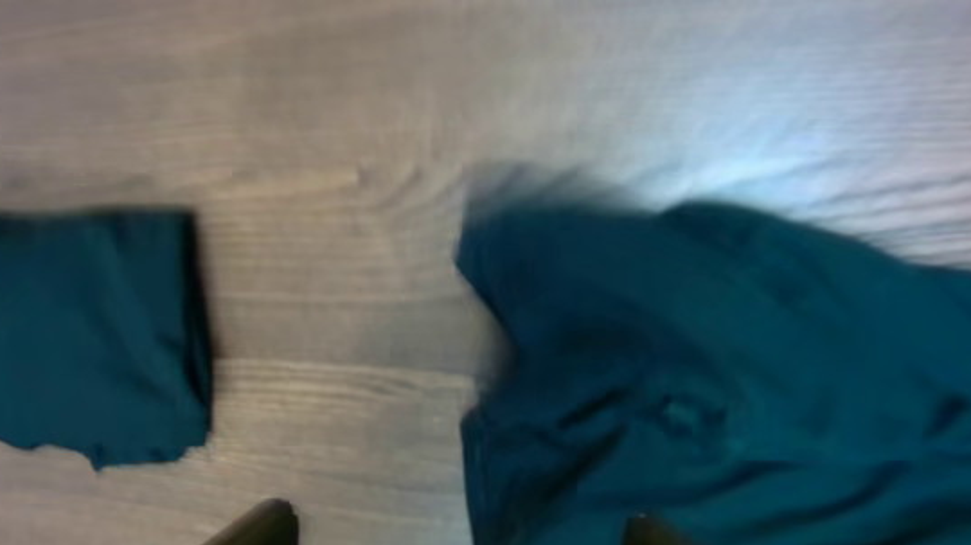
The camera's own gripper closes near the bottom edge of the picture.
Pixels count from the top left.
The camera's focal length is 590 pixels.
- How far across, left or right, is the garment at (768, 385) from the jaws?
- 160 millimetres right
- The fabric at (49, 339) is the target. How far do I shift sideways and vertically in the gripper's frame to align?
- 257 millimetres left / 94 millimetres down
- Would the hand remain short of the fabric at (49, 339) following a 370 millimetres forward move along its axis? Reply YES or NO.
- NO
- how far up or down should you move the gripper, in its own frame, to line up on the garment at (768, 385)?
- 91 millimetres down
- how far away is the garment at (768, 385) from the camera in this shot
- 306 millimetres
